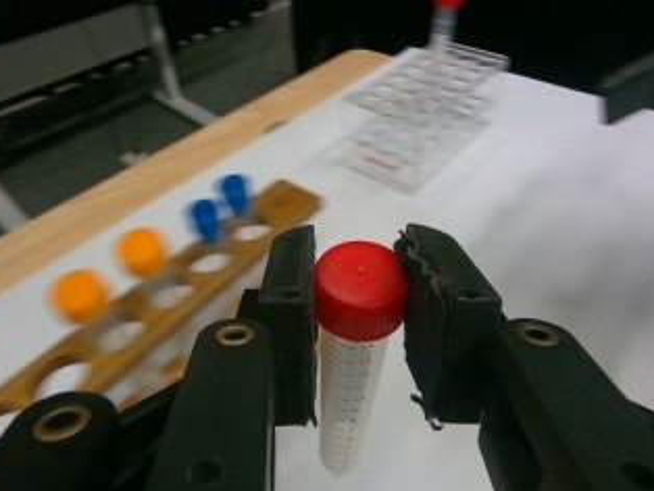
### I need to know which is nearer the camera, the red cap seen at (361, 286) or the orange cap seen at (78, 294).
The red cap is closer to the camera.

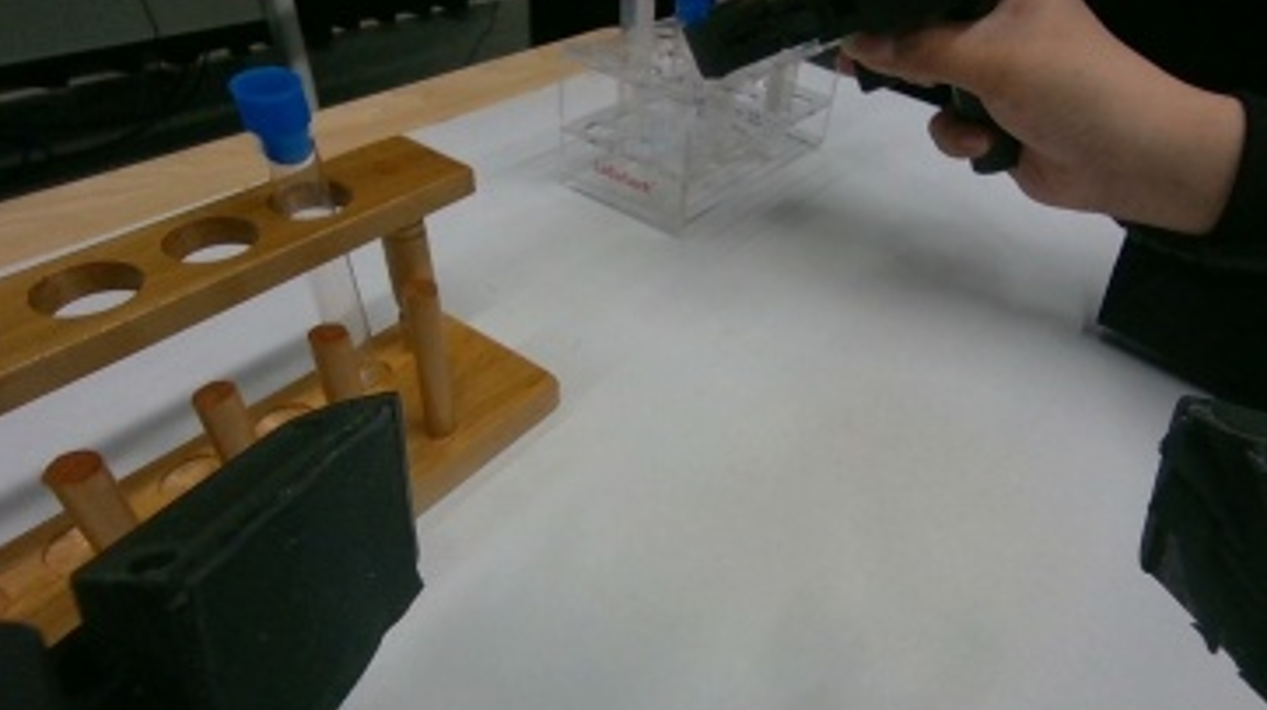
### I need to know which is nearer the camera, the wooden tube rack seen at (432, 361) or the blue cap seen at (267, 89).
The blue cap is closer to the camera.

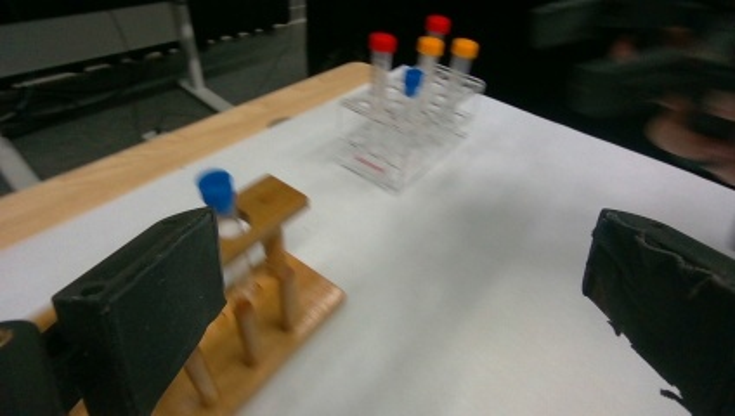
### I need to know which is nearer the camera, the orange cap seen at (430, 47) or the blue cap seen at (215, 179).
The blue cap is closer to the camera.

